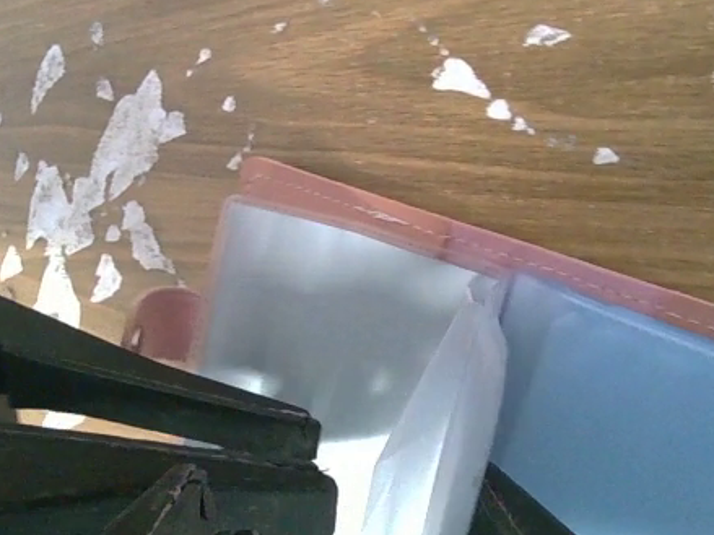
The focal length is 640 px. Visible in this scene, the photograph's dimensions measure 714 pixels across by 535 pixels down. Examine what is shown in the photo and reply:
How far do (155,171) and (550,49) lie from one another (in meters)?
0.120

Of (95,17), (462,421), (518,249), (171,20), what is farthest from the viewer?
(95,17)

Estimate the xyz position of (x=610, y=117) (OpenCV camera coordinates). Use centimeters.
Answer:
(4.7, -2.7, 11.9)

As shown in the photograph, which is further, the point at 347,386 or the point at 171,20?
the point at 171,20

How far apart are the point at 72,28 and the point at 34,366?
153 millimetres

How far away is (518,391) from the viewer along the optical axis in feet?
0.391

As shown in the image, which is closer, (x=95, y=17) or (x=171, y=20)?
(x=171, y=20)

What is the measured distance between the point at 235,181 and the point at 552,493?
0.361ft

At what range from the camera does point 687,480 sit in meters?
0.104

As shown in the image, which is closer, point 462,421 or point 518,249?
point 462,421

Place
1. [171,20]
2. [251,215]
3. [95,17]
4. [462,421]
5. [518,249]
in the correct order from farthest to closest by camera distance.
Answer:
[95,17] > [171,20] > [251,215] > [518,249] > [462,421]

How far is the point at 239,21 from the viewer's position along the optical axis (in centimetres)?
17.1

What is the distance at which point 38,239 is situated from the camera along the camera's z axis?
229 millimetres

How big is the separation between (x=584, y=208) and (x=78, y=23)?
0.589ft

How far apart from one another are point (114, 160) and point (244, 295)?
8.2 centimetres

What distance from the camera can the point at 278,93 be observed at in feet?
0.536

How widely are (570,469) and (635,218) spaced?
4.7 centimetres

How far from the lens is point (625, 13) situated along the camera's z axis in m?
0.117

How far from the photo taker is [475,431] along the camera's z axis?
0.102 metres

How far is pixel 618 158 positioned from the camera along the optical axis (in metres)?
0.118

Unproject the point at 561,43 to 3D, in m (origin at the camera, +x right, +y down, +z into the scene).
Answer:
(0.039, -0.043, 0.124)

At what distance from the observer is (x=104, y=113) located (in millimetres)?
205

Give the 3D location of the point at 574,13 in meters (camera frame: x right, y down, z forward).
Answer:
(0.041, -0.048, 0.122)
